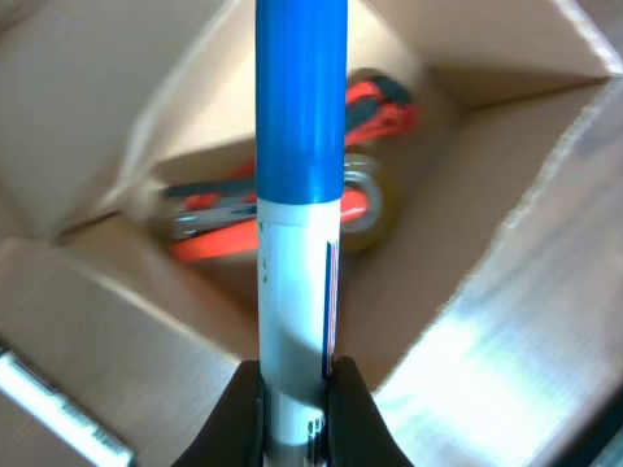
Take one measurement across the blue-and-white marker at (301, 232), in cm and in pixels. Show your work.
True size ≈ 1.3 cm
Endpoints: (260, 231), (338, 233)
Size in pixels = √((338 − 260)² + (233 − 231)²) = 78 px
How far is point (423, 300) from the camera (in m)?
0.183
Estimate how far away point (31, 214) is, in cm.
14.9
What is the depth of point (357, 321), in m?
0.217
